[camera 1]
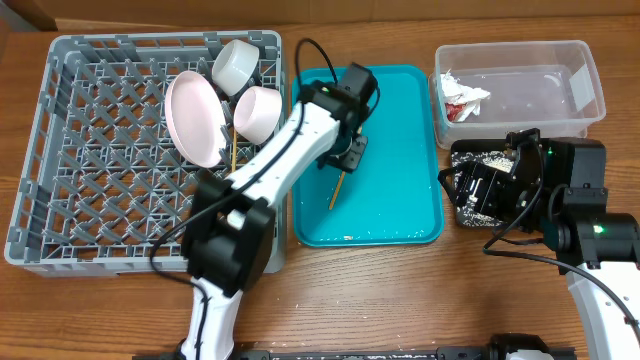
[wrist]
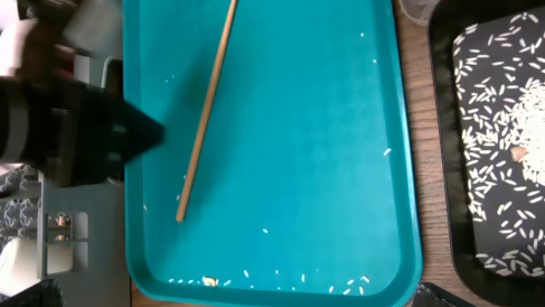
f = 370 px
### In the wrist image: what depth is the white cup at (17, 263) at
364 millimeters

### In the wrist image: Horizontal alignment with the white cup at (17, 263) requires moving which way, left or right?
left

